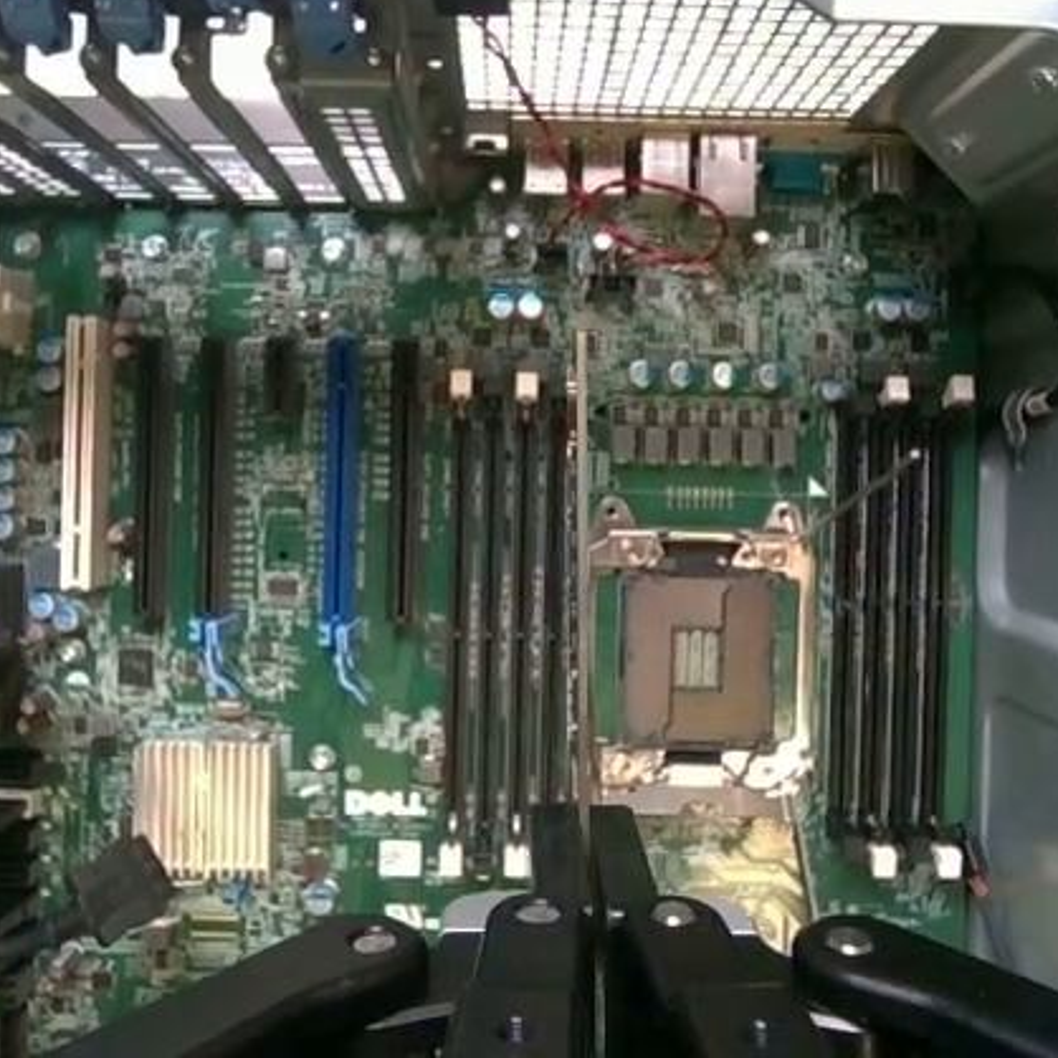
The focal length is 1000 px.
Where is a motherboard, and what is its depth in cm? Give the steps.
Position in the image: (418, 527)
Edge pixels: (32, 632), (969, 548)
Apparent size = √((969 − 32)² + (632 − 548)²) = 941 px
Real size ≈ 30.3 cm
Depth = focal length × real size ÷ apparent size = 1000 × 30.3 ÷ 941 = 32.2 cm
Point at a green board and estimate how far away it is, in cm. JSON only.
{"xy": [785, 317], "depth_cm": 32.5}
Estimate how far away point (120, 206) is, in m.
0.325
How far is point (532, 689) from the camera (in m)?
0.323
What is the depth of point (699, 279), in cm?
32.4
